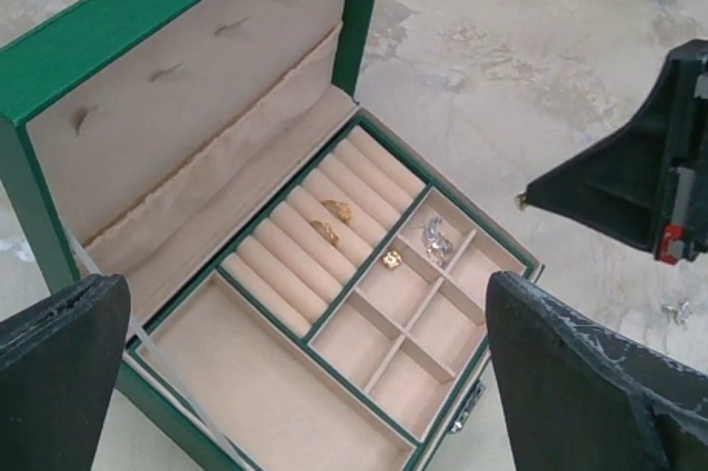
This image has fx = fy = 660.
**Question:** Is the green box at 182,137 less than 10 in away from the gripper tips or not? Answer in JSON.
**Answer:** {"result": true}

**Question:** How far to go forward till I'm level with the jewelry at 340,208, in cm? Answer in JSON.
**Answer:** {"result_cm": 18.0}

